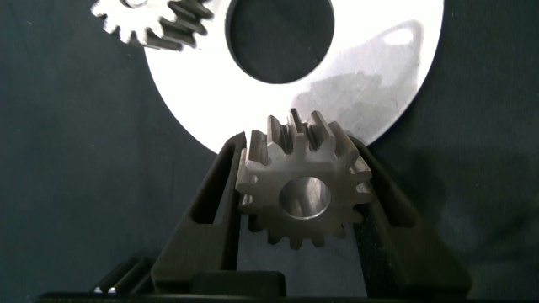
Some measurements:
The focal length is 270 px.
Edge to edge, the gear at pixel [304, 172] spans 4.0 cm.
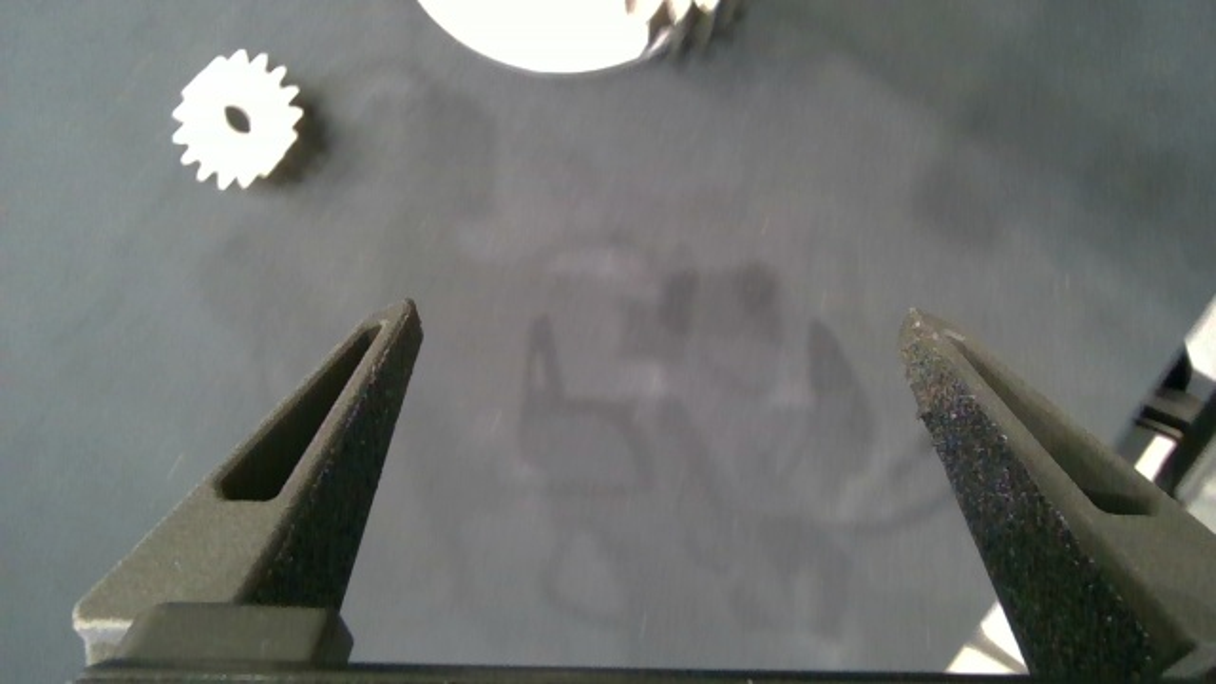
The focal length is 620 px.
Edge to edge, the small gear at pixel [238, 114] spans 4.6 cm.
